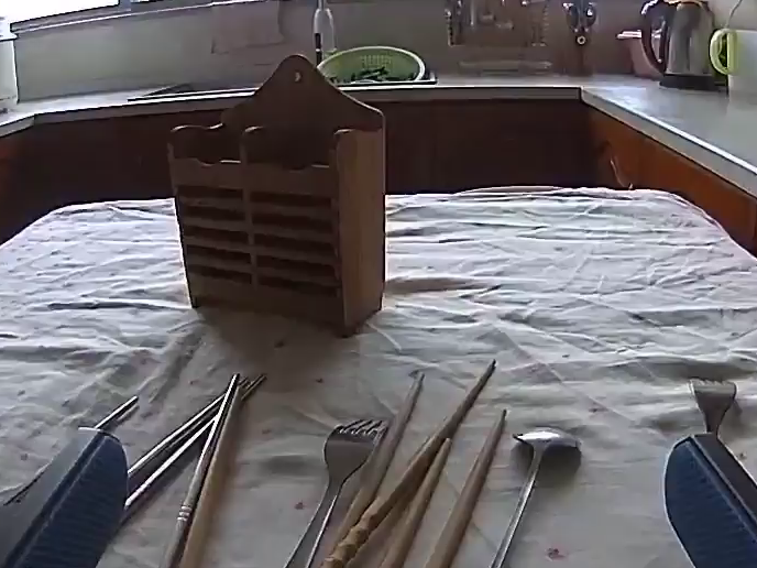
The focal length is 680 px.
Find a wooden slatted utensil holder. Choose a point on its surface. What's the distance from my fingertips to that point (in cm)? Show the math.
Where the fingertips would meet: pixel (397, 430), depth ≈ 12.9 cm
Wooden slatted utensil holder: pixel (285, 222), depth ≈ 45.6 cm
Ahead = object depth - fingertip depth = 45.6 - 12.9 = 32.7 cm
Right of the fingertips ≈ -7.3 cm
Down from the fingertips ≈ -5.0 cm
Total distance = √(ahead² + right² + down²) = √(32.7² + (-7.3)² + (-5.0)²) = 33.9 cm
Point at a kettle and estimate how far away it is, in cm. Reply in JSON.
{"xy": [681, 39], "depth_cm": 153.9}
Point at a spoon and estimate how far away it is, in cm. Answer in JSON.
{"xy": [494, 567], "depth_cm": 24.8}
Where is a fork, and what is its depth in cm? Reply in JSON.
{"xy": [318, 534], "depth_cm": 27.2}
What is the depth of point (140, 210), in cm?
78.5
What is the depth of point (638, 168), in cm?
115.4
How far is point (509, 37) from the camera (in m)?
1.89
